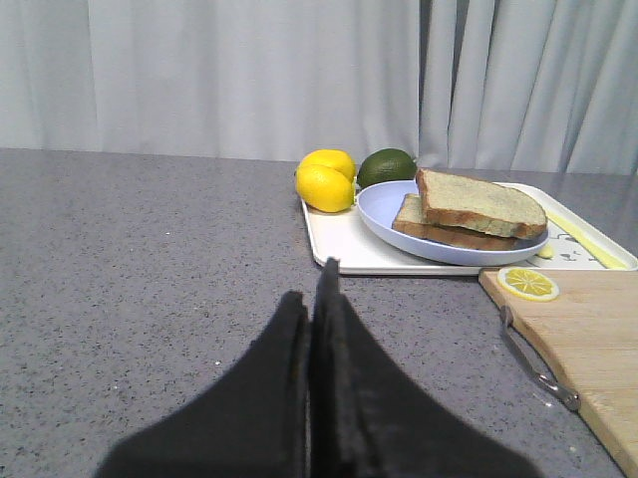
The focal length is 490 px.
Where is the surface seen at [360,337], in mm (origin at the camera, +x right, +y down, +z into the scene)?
(8, 24, 96)

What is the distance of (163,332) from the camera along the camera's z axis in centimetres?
40.2

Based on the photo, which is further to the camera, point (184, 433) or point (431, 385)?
point (431, 385)

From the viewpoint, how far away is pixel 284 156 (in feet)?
2.72

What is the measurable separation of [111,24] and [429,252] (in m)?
0.55

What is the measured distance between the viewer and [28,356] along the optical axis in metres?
0.36

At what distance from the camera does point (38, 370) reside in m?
0.35

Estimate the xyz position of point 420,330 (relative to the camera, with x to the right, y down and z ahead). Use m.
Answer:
(0.089, 0.100, 0.433)

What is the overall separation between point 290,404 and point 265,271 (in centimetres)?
43.0

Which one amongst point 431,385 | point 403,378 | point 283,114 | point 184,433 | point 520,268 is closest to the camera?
point 184,433

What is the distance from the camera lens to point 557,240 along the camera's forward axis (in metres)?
0.62

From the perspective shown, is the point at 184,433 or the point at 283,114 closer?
the point at 184,433

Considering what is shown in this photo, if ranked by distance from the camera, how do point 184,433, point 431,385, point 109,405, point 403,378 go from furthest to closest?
point 431,385 > point 109,405 > point 403,378 > point 184,433

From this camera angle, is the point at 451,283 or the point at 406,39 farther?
the point at 406,39

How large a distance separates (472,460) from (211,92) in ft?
2.50

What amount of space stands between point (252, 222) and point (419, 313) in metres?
0.24

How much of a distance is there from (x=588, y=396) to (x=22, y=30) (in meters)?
0.80

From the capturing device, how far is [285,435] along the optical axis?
62 mm

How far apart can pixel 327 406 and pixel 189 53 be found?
28.65 inches

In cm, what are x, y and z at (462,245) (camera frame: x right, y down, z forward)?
(15.9, 3.2, 54.8)

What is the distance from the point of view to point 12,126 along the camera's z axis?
74.8cm

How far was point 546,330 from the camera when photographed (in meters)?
0.42

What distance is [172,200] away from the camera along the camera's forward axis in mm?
641
